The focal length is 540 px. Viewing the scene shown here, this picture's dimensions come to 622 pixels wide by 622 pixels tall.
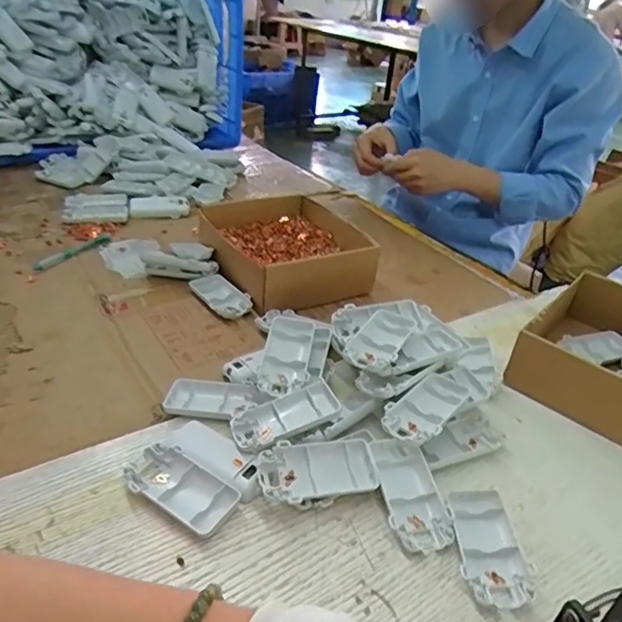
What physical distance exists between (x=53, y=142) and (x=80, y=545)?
85.8 cm

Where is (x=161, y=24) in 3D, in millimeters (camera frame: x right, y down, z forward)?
(-318, -609, 1154)

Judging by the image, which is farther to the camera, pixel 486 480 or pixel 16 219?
pixel 16 219

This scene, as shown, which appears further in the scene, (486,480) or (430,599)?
(486,480)

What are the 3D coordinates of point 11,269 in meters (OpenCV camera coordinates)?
(-0.384, -0.053, 0.697)

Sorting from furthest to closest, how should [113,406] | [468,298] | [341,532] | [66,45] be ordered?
[66,45] → [468,298] → [113,406] → [341,532]

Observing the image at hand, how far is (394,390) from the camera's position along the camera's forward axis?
1.646 feet

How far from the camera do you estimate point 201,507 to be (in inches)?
16.73

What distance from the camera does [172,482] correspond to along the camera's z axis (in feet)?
1.454

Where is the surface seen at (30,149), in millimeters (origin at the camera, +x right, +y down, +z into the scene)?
(-518, -299, 1002)

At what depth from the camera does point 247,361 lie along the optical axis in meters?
0.554

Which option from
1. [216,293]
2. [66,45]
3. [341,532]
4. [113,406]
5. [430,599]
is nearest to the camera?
[430,599]

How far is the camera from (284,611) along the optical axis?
1.005ft

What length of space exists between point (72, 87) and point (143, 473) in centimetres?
89.4

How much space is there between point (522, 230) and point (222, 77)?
28.98 inches

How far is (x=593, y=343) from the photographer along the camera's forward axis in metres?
0.641

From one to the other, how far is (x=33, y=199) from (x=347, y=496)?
2.428 feet

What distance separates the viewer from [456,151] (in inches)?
44.35

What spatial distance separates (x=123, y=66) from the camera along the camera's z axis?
1.139 meters

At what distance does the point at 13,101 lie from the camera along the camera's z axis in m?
0.960

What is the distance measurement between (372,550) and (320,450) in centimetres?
8.7

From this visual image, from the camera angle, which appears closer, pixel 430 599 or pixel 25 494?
pixel 430 599

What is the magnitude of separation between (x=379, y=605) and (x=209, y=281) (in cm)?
44.9
